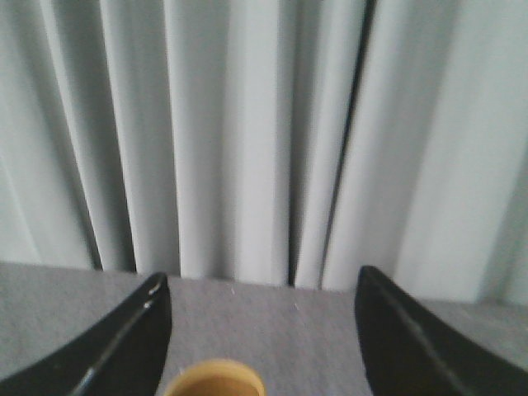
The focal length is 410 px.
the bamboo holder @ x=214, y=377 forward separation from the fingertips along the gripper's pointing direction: 7.1 inches
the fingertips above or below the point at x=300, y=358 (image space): Above
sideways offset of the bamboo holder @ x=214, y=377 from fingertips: Left by 1.8 inches
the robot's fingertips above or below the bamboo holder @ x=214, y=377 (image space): Above
